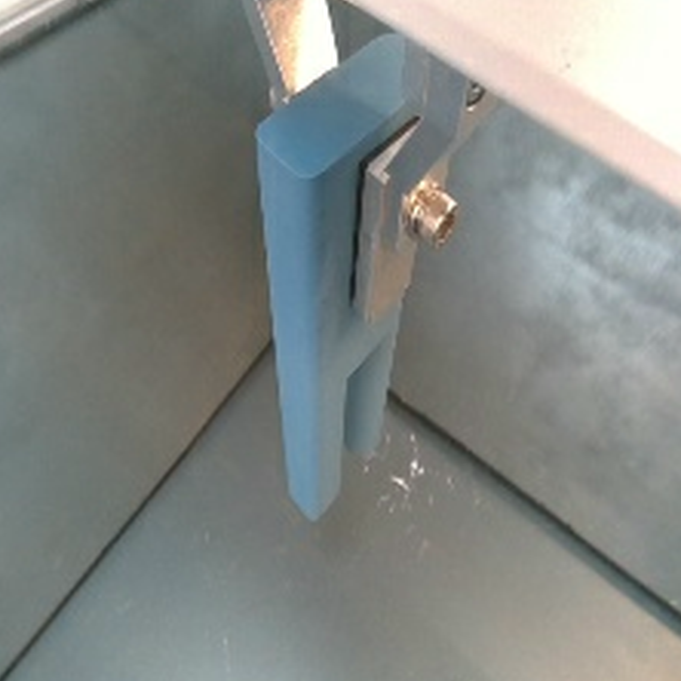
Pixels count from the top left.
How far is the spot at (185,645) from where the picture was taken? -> 281 mm
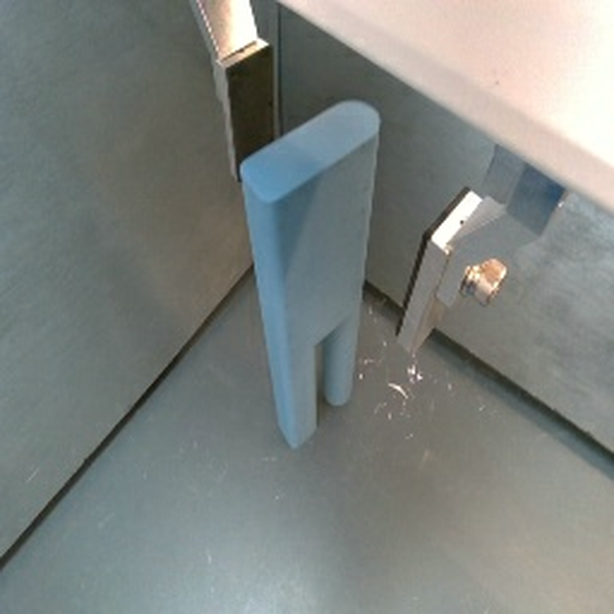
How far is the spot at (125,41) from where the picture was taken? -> 247 mm
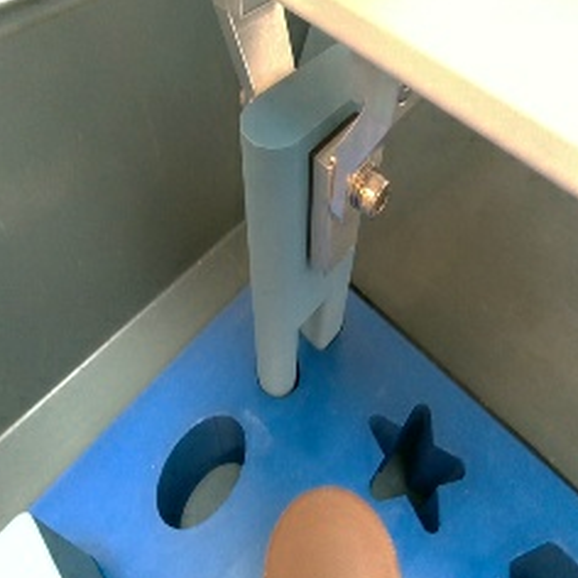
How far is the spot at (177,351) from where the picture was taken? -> 261 mm
